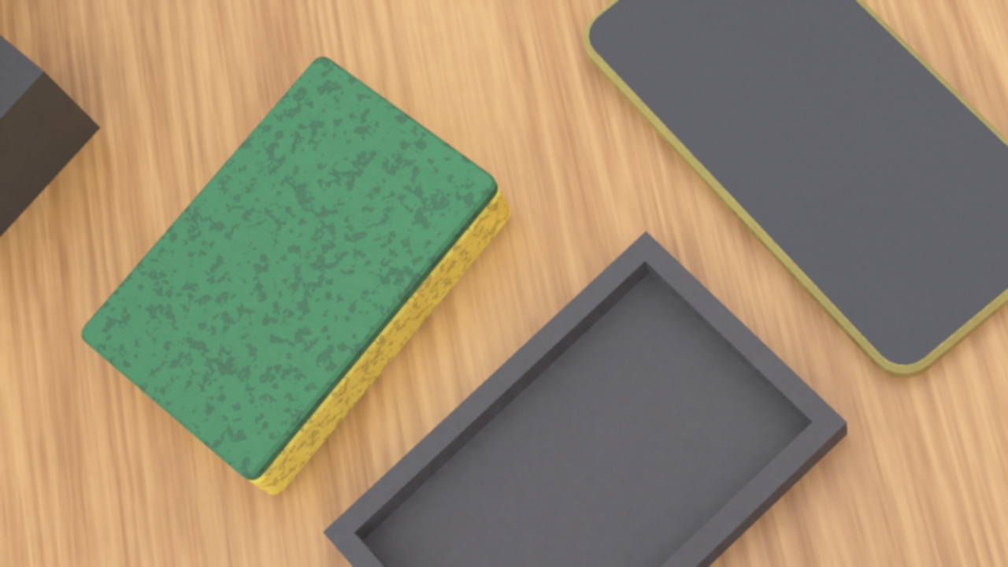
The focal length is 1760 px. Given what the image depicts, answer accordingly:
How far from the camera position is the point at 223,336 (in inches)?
20.23

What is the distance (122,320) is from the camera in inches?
20.55

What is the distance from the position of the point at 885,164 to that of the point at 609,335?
9.4 centimetres

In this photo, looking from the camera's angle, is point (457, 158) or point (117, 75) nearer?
point (457, 158)

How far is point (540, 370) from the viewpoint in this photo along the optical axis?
1.687ft

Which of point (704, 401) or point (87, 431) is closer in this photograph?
point (704, 401)

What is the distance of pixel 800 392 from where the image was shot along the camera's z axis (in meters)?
0.49

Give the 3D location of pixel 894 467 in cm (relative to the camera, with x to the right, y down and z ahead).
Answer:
(10.9, 5.1, 49.1)

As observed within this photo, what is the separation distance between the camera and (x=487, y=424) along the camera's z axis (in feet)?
1.69

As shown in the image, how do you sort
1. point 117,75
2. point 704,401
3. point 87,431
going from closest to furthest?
point 704,401 < point 87,431 < point 117,75

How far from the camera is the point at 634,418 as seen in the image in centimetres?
50.7

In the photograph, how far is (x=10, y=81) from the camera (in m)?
0.54

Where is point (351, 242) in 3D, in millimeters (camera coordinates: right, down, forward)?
(-45, -12, 516)

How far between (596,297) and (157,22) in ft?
0.60

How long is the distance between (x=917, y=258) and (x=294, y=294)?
0.18 meters

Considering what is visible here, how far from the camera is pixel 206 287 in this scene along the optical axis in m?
0.52

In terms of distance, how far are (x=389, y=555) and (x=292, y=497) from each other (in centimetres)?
3.6

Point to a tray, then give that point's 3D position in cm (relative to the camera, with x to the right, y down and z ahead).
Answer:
[604, 440], at (2.9, 4.5, 50.6)
